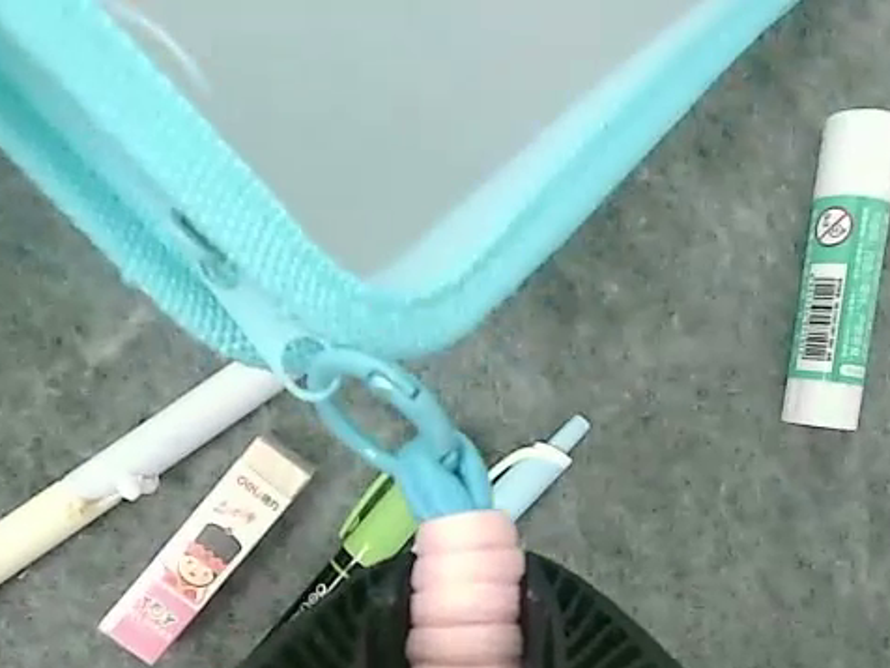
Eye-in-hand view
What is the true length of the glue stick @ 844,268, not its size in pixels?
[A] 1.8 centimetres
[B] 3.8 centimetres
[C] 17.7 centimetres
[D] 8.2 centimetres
[D] 8.2 centimetres
